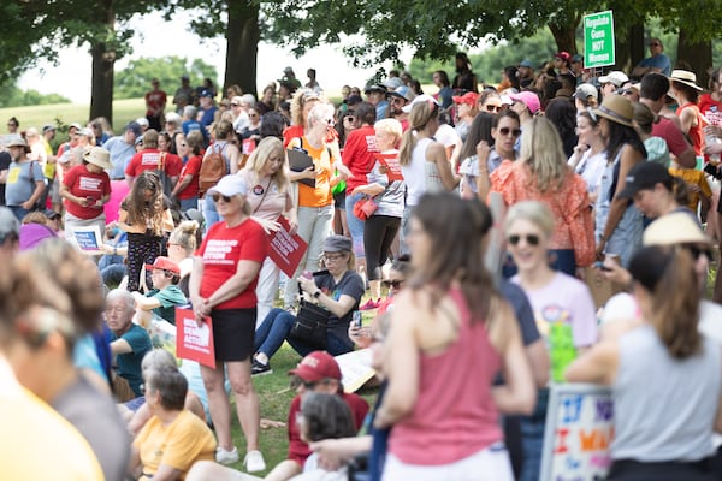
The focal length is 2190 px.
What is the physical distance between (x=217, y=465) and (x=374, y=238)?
8.42m

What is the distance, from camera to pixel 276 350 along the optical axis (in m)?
17.5

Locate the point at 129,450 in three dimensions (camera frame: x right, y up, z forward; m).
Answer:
(-0.71, -0.65, 6.74)

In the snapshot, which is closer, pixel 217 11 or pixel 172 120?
pixel 172 120

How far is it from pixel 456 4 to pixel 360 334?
12.2 metres

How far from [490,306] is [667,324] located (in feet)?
2.26

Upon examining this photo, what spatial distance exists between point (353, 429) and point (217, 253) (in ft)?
8.85

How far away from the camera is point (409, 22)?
27.6 metres

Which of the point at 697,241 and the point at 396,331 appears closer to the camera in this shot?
the point at 396,331

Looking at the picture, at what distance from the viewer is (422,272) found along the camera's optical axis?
7668mm

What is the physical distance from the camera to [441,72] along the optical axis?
33.3 meters

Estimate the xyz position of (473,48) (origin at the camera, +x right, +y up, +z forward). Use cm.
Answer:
(159, 271, 3090)

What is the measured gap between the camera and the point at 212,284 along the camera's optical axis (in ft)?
45.4

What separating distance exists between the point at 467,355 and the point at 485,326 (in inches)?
8.7

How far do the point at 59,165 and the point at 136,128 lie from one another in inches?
60.6

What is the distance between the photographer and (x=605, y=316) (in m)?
9.57

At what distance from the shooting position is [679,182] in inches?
471

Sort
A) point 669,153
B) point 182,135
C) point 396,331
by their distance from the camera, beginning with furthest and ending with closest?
point 182,135
point 669,153
point 396,331

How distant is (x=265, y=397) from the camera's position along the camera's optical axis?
54.2ft

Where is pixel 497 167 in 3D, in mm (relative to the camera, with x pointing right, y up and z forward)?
(895, 477, 14341)

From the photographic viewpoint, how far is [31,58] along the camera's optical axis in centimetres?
5086

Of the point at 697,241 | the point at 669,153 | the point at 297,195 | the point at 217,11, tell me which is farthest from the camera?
the point at 217,11

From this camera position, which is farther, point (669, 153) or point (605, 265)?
point (669, 153)
